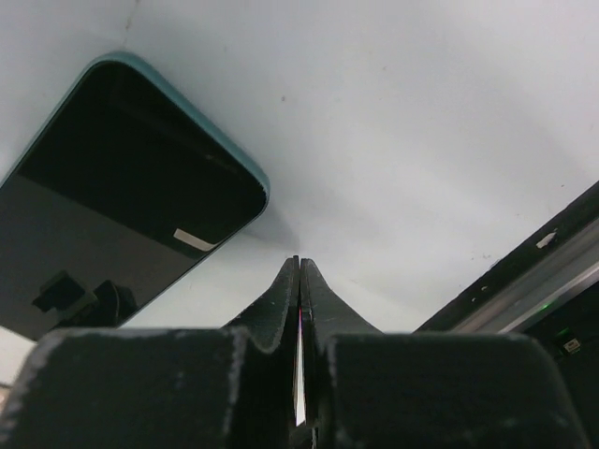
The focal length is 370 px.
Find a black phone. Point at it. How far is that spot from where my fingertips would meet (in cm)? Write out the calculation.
Where the fingertips would meet: pixel (300, 268), depth ~ 14.9 cm
Black phone: pixel (129, 187), depth ~ 13.4 cm
Ahead = object depth - fingertip depth = 13.4 - 14.9 = -1.5 cm
Right of the fingertips ~ -6.3 cm
Down from the fingertips ~ -3.1 cm
Total distance = sqrt(ahead**2 + right**2 + down**2) = sqrt((-1.5)**2 + (-6.3)**2 + (-3.1)**2) = 7.2 cm
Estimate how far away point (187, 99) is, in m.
0.122
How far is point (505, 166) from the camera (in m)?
0.141
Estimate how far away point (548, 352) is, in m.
0.189
